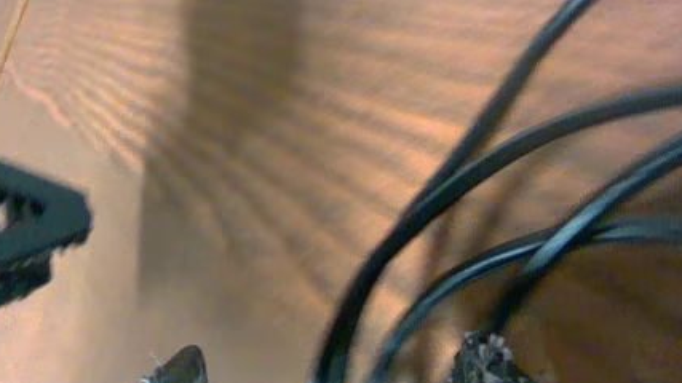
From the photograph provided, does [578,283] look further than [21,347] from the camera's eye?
No

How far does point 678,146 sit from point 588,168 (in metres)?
0.017

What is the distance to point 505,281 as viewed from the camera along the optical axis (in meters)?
0.120

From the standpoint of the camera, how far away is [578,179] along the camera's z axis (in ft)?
0.378

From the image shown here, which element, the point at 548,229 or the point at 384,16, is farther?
the point at 384,16

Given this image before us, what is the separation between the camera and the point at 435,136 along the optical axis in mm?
144

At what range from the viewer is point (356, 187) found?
15.8 centimetres

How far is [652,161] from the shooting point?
107 millimetres

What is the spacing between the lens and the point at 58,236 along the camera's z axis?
15.4 cm

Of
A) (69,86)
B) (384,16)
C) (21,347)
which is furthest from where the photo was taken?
(69,86)

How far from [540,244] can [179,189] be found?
0.535 feet

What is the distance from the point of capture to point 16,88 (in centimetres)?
49.2

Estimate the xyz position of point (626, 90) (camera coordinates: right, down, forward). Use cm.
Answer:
(6.1, -2.2, 11.4)

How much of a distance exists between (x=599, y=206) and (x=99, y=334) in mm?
228

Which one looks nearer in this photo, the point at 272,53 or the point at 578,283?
the point at 578,283

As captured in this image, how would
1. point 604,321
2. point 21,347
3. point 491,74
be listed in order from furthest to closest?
point 21,347 → point 491,74 → point 604,321

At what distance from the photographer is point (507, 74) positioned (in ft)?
0.441

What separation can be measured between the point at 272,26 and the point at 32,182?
4.34 inches

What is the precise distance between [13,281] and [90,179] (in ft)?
0.384

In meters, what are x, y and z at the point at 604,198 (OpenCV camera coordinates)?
(0.055, 0.002, 0.111)

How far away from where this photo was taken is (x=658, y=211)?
0.103m

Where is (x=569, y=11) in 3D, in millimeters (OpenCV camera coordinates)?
(55, -43, 128)

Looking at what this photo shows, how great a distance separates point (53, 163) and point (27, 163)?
63mm
